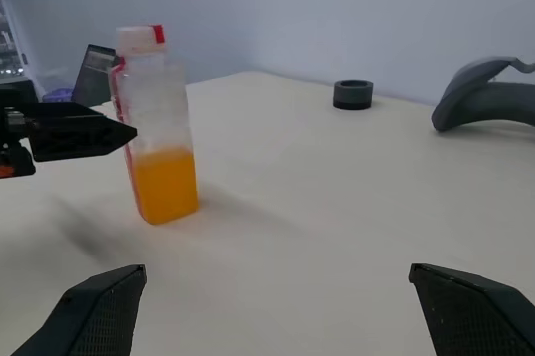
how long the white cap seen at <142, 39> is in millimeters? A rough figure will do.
35 millimetres
